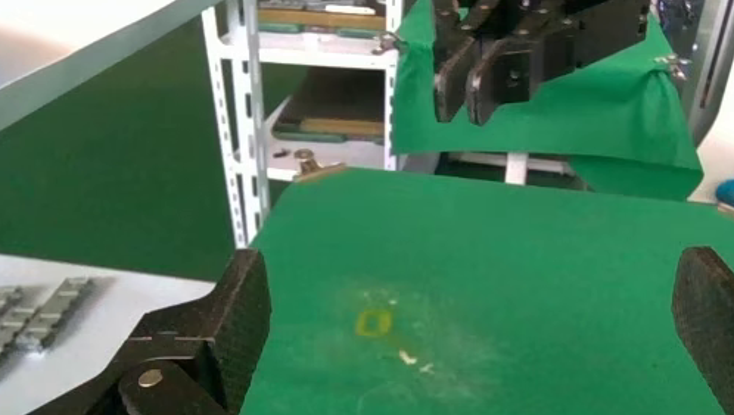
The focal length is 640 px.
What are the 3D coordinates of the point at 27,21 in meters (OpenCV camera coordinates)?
(-0.237, -0.131, 0.475)

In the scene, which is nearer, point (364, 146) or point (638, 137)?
point (638, 137)

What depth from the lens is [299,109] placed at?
1864 millimetres

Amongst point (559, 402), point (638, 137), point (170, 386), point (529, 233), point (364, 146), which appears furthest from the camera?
point (364, 146)

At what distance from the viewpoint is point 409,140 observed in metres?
1.429

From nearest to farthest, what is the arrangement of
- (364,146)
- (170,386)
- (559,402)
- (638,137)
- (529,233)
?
1. (170,386)
2. (559,402)
3. (529,233)
4. (638,137)
5. (364,146)

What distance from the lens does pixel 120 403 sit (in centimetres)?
11.1

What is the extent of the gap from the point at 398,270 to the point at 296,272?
0.342ft

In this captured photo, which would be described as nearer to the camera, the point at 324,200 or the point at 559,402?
the point at 559,402

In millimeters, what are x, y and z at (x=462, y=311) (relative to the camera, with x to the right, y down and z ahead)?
(93, 101, 617)

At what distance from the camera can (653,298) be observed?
63.1cm

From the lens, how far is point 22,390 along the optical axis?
2.158 feet

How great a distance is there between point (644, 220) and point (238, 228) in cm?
127.3

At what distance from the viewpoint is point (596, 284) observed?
2.128 ft

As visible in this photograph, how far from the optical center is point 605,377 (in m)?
0.545

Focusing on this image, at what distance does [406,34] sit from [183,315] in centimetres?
126.5

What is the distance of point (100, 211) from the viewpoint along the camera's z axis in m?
2.035

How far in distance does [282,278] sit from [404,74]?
30.81 inches

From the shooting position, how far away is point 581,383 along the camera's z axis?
53.8 centimetres

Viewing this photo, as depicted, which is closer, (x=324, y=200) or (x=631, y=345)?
(x=631, y=345)

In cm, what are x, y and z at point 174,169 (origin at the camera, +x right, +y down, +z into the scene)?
(-64.3, -12.5, 223.5)

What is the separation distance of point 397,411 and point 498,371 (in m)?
0.100

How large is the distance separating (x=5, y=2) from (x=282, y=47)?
105.5 cm
